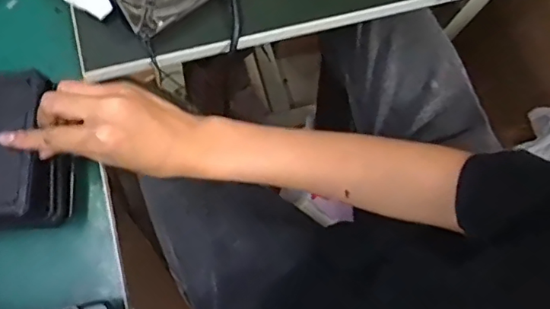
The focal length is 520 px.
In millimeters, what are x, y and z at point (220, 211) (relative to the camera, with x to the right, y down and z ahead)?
(-61, 60, 561)

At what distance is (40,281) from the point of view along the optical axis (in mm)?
435

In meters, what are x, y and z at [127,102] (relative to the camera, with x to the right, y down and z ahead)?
(-0.109, -0.038, 0.369)

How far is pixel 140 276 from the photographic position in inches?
34.86

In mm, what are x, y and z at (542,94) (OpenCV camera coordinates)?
(391, -93, 821)

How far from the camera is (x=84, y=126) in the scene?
1.201 ft

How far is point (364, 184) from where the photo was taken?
422mm

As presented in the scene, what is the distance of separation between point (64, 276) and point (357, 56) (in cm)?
42.4

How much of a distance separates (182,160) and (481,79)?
2.037ft

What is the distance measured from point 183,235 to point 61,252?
0.488 ft

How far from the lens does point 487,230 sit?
1.262 feet

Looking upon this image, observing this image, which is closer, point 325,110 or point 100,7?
point 100,7

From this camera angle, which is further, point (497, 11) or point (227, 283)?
point (497, 11)

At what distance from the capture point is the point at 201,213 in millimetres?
560

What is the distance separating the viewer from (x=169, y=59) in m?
0.482

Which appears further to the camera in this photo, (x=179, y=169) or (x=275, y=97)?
(x=275, y=97)

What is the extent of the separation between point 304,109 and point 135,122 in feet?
2.503

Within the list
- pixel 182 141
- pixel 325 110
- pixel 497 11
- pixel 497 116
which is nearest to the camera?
pixel 182 141

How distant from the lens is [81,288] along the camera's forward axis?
0.441 meters

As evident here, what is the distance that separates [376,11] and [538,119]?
37.3cm

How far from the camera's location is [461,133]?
1.977ft

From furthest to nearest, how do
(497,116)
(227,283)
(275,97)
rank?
(275,97), (497,116), (227,283)

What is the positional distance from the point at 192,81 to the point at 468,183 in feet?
2.833
